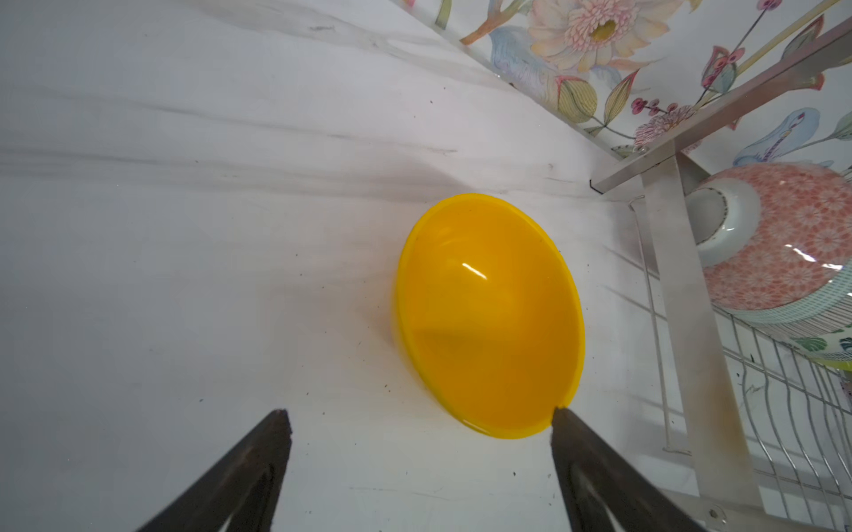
1. How far do I need to slide sideways to line up with the orange-yellow bowl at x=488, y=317? Use inches.
Right 1.8 inches.
2. How much does the wrist need to advance for the fingertips to be even with the orange-yellow bowl? Use inches.
3.8 inches.
